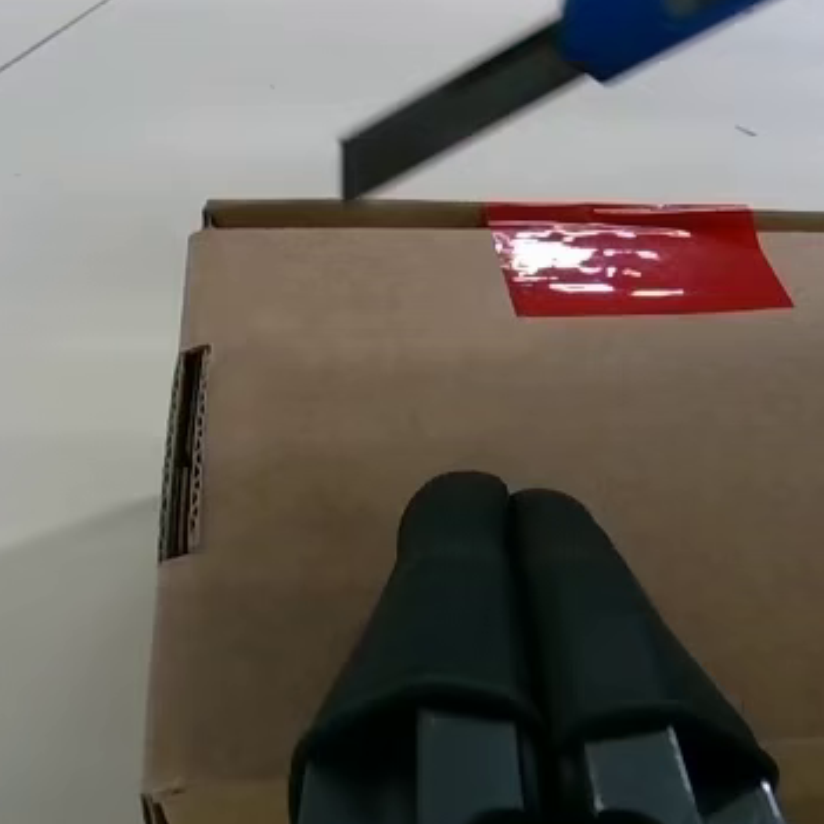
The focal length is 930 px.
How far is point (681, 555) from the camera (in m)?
0.109
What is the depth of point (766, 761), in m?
0.063
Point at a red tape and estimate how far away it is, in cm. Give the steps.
Pixel: (630, 259)
Edge pixels: (498, 260), (766, 260)
Span in pixels = 766 − 498 = 268 px
True span ≈ 4.4 cm
Distance = focal length × true span ÷ span in pixels = 930 × 4.4 ÷ 268 = 15.3 cm
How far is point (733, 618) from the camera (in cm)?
10.3
